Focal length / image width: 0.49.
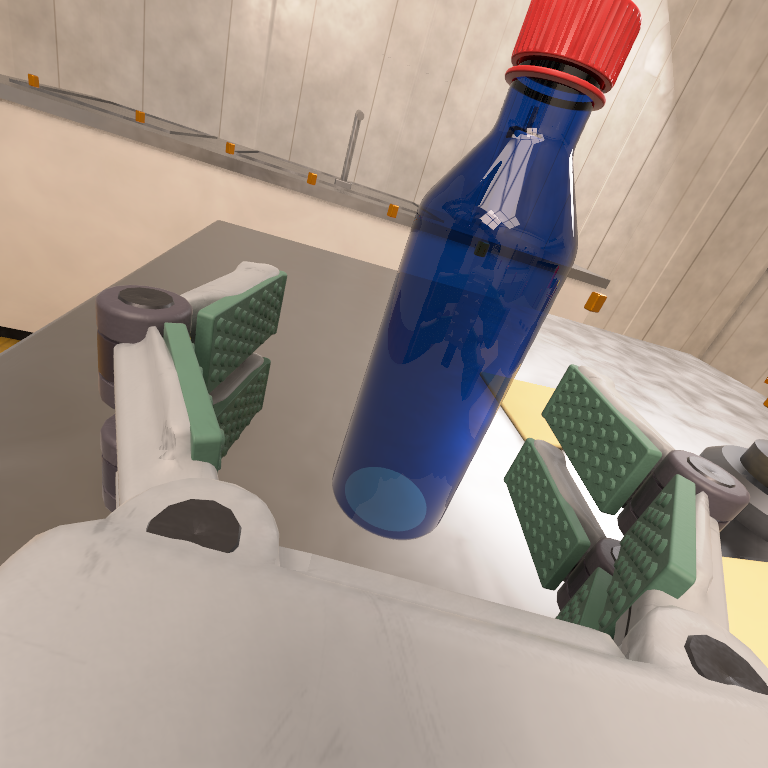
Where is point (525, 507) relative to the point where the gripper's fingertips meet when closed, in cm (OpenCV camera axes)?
(3.9, 3.6, 0.1)

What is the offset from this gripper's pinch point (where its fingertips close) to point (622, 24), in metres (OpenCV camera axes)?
(0.064, -0.112, -0.009)

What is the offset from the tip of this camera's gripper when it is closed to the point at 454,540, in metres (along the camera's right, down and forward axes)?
(0.031, 0.080, 0.088)

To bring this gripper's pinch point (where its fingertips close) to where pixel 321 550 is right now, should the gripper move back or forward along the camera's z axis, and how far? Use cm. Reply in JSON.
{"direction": "forward", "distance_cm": 5.8}

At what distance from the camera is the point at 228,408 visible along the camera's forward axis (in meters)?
0.107

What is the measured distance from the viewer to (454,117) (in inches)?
93.78

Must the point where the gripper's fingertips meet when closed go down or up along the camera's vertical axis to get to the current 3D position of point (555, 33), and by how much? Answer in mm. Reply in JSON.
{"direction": "up", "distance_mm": 111}

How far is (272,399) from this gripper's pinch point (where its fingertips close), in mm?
173

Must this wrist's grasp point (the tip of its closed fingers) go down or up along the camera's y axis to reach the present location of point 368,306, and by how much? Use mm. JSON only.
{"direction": "up", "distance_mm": 107}

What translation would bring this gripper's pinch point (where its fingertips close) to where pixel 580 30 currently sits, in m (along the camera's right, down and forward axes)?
(0.051, -0.110, -0.010)

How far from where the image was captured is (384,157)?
2444 millimetres

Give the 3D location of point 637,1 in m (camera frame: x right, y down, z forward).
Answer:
(1.400, -2.112, 2.209)

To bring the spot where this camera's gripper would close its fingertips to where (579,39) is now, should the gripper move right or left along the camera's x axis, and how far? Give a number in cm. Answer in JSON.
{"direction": "right", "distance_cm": 5.2}

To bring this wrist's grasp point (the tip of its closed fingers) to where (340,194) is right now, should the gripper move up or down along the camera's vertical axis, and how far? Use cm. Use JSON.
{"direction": "up", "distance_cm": 70.1}

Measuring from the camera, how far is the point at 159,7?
78.75 inches

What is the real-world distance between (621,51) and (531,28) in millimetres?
29

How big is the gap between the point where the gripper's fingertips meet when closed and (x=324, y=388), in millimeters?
192

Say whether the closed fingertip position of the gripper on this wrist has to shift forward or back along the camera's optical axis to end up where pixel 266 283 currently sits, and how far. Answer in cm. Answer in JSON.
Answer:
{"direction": "back", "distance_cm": 2.2}
